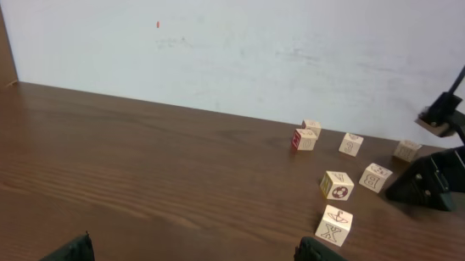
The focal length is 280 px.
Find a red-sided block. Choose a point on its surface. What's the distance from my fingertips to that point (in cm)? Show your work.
Where the fingertips would meet: at (192, 250), depth ≈ 9.5 cm
Red-sided block: at (301, 139), depth ≈ 48.6 cm
Ahead = object depth − fingertip depth = 48.6 − 9.5 = 39.1 cm
Right of the fingertips ≈ 18.8 cm
Down from the fingertips ≈ -5.8 cm
Total distance = √(ahead² + right² + down²) = √(39.1² + 18.8² + (-5.8)²) = 43.8 cm
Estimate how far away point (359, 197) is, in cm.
40.1
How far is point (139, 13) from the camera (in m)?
0.539
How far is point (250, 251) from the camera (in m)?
0.301
